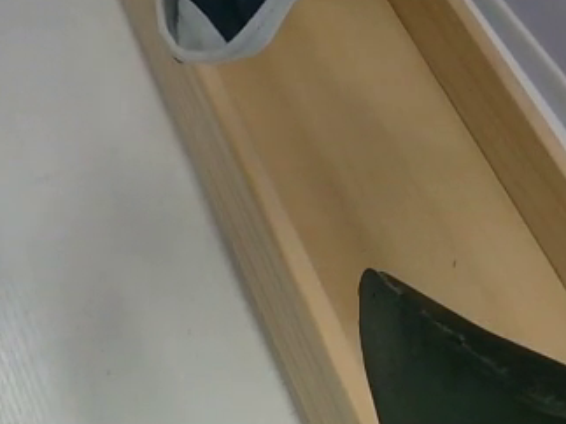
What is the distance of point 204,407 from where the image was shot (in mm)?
358

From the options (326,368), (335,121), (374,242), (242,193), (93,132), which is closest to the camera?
(326,368)

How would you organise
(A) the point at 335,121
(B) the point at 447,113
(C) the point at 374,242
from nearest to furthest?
1. (C) the point at 374,242
2. (A) the point at 335,121
3. (B) the point at 447,113

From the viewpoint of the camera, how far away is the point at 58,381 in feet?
1.09

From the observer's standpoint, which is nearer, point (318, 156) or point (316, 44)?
point (318, 156)

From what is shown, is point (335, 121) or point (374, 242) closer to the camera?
point (374, 242)

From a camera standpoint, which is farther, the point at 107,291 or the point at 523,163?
the point at 523,163

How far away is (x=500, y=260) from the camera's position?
488mm

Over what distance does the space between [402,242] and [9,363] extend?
0.836 feet

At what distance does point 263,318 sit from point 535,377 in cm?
29.8

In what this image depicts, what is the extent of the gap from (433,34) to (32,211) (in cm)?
33.2

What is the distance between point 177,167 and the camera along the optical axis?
1.377ft

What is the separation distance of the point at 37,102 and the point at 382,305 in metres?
0.33

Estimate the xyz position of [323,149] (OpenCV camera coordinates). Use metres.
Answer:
(0.025, -0.042, 0.471)

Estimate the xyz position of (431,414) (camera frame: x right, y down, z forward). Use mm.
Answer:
(22, 31, 111)

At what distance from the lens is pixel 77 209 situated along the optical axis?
380mm

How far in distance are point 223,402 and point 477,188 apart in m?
0.25

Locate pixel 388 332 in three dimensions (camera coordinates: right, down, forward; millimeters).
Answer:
(19, 22, 132)

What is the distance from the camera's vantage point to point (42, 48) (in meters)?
0.42

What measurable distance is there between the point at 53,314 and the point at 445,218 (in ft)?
0.89

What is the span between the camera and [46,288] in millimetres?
352

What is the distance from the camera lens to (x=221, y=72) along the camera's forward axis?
467 millimetres

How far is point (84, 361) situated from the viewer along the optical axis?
0.34 meters
